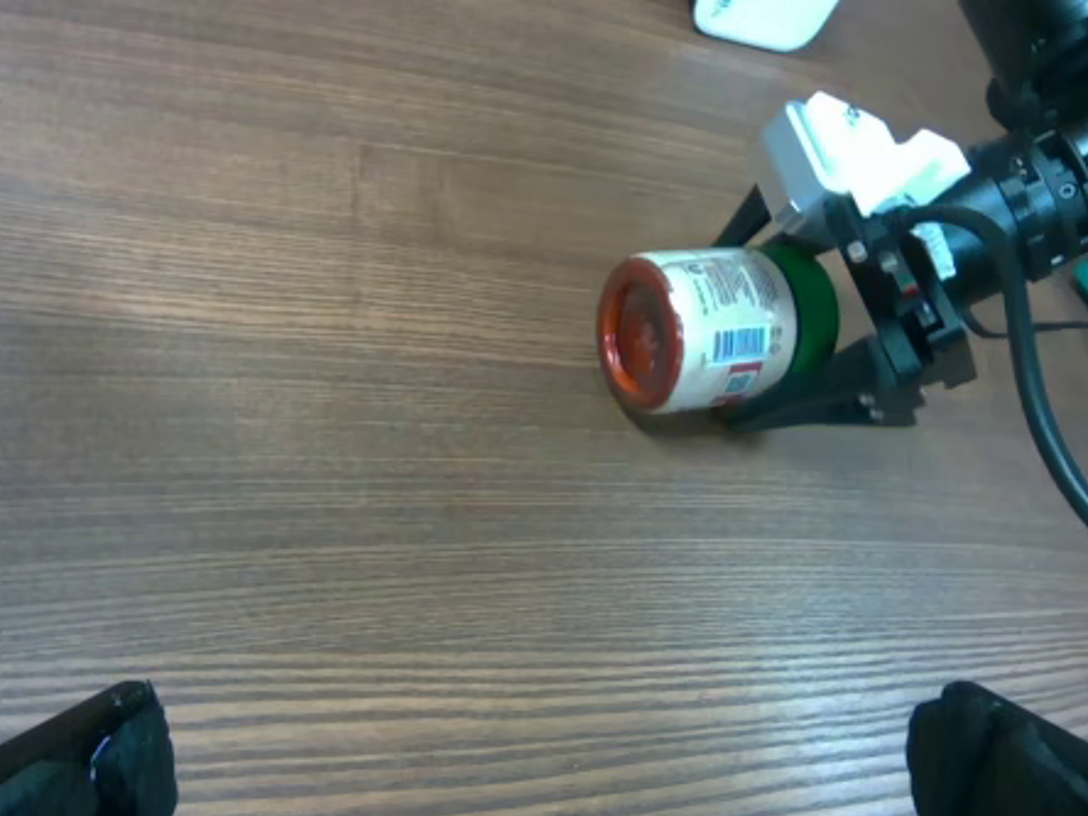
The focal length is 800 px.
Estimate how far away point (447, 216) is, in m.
0.356
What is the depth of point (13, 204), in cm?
28.8
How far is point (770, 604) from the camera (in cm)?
34.7
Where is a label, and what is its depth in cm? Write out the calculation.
Position in the image: (733, 305)
Opposite edges: (713, 251), (729, 399)
Size in pixels = √((729 − 713)² + (399 − 251)²) = 149 px
Physical size ≈ 6.0 cm
Distance from the camera = focal length × physical size ÷ size in pixels = 800 × 6.0 ÷ 149 = 32.2 cm
